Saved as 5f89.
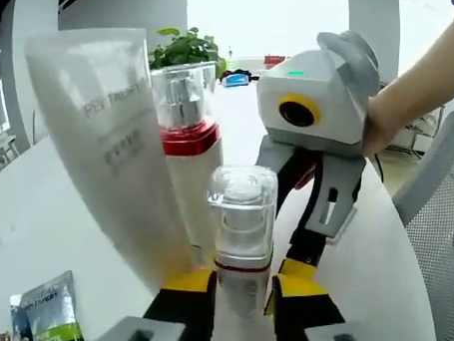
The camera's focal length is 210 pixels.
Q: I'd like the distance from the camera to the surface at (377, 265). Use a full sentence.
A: From where the picture was taken, the surface at (377, 265) is about 0.154 meters away.
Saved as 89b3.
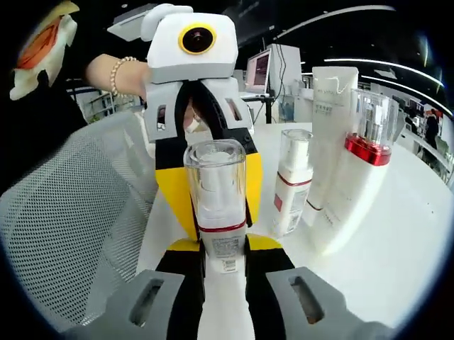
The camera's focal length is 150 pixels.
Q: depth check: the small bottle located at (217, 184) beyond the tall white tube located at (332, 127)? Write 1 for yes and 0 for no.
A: 0
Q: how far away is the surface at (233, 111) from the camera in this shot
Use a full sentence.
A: Seen from the camera, the surface at (233, 111) lies at a depth of 0.119 meters.
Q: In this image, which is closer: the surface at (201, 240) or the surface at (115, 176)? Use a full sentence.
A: The surface at (201, 240) and the surface at (115, 176) differ in depth, and the closer of them is the surface at (201, 240).
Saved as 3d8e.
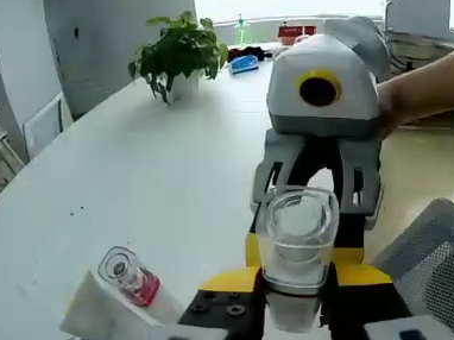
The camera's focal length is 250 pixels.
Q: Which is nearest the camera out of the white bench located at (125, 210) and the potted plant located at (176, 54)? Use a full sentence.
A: When the white bench located at (125, 210) and the potted plant located at (176, 54) are compared by distance to the camera, the closer is the white bench.
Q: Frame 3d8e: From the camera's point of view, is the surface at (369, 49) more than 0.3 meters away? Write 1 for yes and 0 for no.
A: 0
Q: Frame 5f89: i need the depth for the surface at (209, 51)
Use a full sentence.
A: The surface at (209, 51) has a depth from the camera of 0.779 meters.
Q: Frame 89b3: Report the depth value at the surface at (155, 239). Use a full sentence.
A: From where the picture was taken, the surface at (155, 239) is about 0.169 meters away.
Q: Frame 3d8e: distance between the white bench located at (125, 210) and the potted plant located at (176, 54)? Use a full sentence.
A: A straight line from the white bench located at (125, 210) to the potted plant located at (176, 54) would be 0.577 meters long.
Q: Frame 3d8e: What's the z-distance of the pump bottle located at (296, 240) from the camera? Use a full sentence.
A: The camera sees the pump bottle located at (296, 240) at a depth of 0.087 meters.
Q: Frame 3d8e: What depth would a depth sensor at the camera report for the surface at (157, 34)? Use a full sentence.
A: The estimated depth of the surface at (157, 34) from the camera is 2.324 meters.
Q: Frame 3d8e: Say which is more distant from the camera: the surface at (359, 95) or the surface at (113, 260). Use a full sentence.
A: Of the pair the surface at (359, 95) and the surface at (113, 260), the one farther out is the surface at (113, 260).
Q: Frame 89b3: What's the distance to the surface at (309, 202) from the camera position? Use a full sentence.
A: The distance between the lens and the surface at (309, 202) is 0.158 meters.
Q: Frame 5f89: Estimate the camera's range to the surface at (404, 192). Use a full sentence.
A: Seen from the camera, the surface at (404, 192) lies at a depth of 0.218 meters.
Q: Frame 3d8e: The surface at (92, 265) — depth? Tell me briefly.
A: The surface at (92, 265) sits 0.406 meters from the camera.
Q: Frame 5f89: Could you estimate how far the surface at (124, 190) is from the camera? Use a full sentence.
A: The range from the camera to the surface at (124, 190) is 0.070 meters.
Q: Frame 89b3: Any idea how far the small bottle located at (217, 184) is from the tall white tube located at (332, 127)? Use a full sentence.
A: The Euclidean distance from the small bottle located at (217, 184) to the tall white tube located at (332, 127) measures 0.119 meters.
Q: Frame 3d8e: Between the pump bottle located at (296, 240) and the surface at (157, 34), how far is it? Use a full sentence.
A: The segment joining the surface at (157, 34) and the pump bottle located at (296, 240) has a length of 2.779 meters.
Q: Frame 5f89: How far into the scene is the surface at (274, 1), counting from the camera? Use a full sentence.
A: In camera coordinates, the surface at (274, 1) has a depth of 1.696 meters.
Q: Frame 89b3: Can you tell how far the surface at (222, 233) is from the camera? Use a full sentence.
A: The surface at (222, 233) appears at a camera distance of 0.083 meters.
